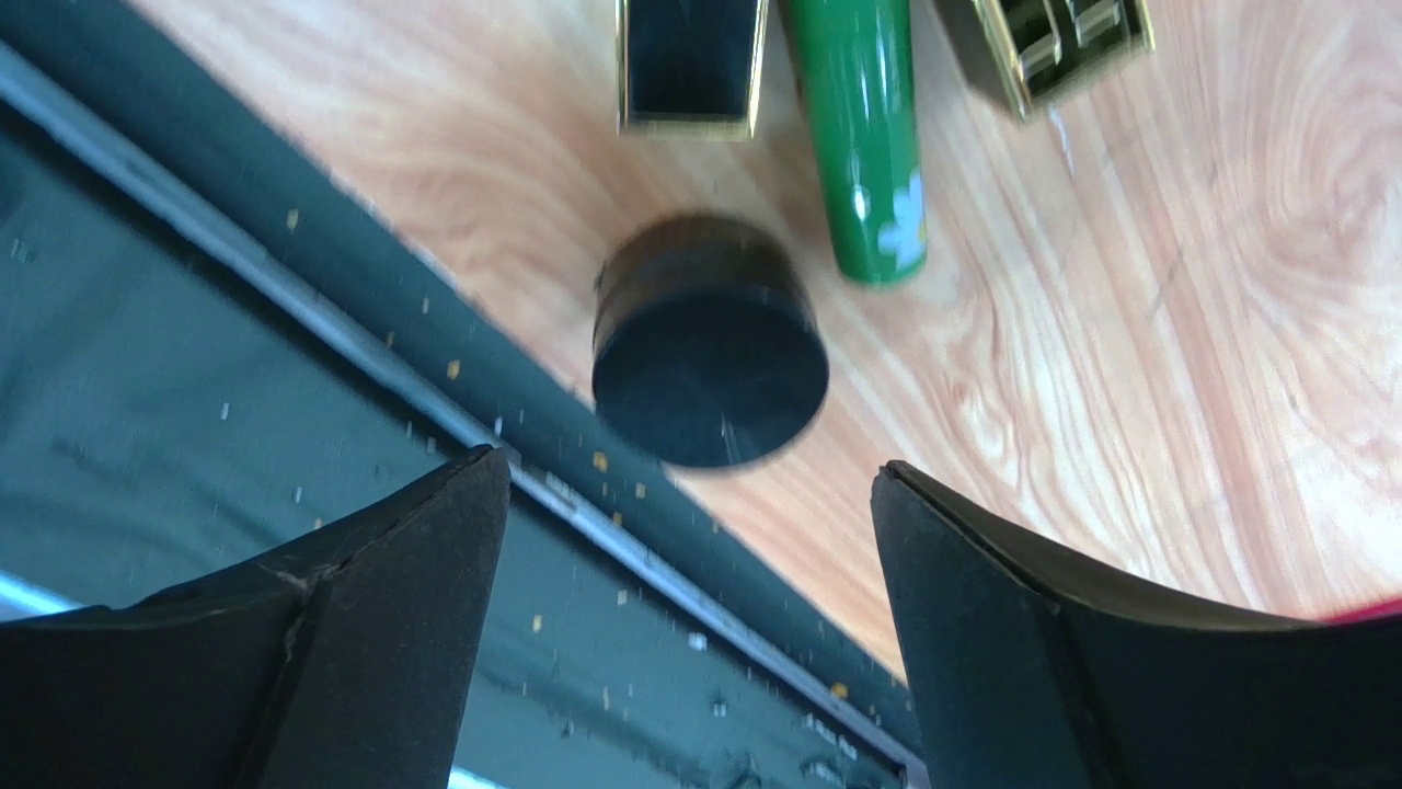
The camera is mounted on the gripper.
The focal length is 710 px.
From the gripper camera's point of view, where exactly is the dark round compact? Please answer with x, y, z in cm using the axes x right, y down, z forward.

(0.3, -0.8, 12.8)

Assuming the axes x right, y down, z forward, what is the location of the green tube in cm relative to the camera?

(2.5, -5.7, 11.1)

